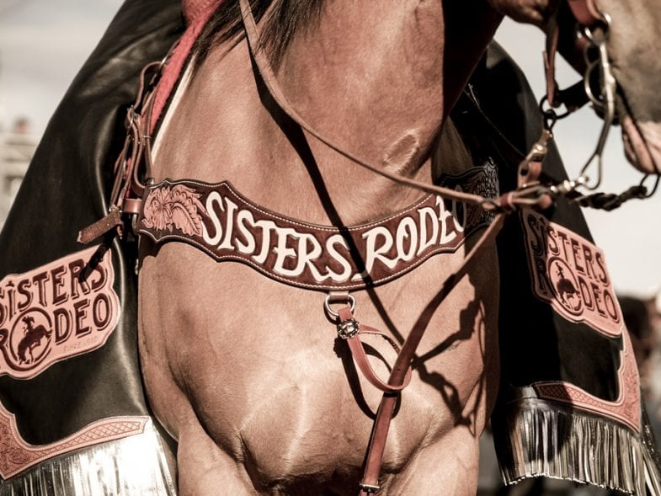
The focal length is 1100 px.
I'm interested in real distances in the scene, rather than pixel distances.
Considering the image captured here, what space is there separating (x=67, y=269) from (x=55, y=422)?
16.8 inches

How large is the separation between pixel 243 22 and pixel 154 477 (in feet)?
3.95

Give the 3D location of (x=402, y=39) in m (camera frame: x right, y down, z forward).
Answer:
(0.16, -0.47, 2.46)

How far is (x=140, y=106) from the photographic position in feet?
10.4

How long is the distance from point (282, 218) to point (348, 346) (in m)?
0.34

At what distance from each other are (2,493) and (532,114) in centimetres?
196

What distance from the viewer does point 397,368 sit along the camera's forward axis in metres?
2.48

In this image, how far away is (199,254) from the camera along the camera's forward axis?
265 centimetres

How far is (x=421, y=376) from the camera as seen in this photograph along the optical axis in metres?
2.59

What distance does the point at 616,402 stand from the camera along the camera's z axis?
3.28 metres

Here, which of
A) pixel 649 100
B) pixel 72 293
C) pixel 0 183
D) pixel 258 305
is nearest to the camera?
pixel 649 100

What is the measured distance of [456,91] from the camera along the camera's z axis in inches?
99.4

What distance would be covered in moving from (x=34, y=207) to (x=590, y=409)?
176 centimetres

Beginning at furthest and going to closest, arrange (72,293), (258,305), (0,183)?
1. (0,183)
2. (72,293)
3. (258,305)

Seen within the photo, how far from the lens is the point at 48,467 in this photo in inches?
118

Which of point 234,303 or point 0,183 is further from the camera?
point 0,183

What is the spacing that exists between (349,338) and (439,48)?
683 millimetres

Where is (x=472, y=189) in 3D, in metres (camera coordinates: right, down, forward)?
(0.35, -0.14, 2.72)

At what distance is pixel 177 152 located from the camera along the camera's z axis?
284 cm

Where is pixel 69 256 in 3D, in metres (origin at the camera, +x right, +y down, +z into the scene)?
(-0.74, 0.02, 3.14)

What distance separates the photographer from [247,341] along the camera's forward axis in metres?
2.53

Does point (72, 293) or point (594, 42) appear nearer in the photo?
point (594, 42)
